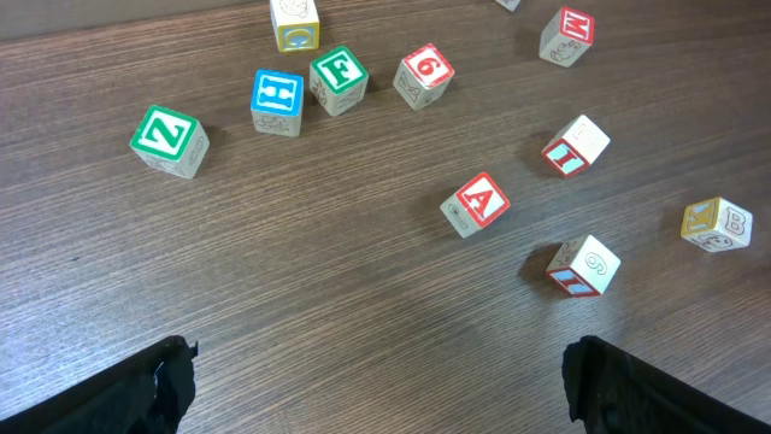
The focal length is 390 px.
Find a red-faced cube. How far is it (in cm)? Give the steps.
Location: (424, 72)
Edges: (400, 94), (444, 59)
Size in the image = sqrt((444 - 400)^2 + (94 - 59)^2) = 56 px
Actual size: about 4.0 cm
Depth = focal length * actual size / size in the image = 390 * 4.0 / 56 = 27.9 cm
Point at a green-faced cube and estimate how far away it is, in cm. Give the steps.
Location: (339, 72)
Edges: (321, 57), (355, 102)
Size in the image = sqrt((355 - 321)^2 + (102 - 57)^2) = 56 px
Actual size: about 3.7 cm
Depth = focal length * actual size / size in the image = 390 * 3.7 / 56 = 25.8 cm
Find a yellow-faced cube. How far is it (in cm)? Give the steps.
Location: (298, 30)
Edges: (274, 26), (318, 26)
Size in the image = 318 - 274 = 44 px
Actual size: about 3.0 cm
Depth = focal length * actual size / size in the image = 390 * 3.0 / 44 = 26.6 cm
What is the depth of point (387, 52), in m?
0.31
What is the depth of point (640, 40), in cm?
36.8
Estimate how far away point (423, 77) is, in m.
0.27
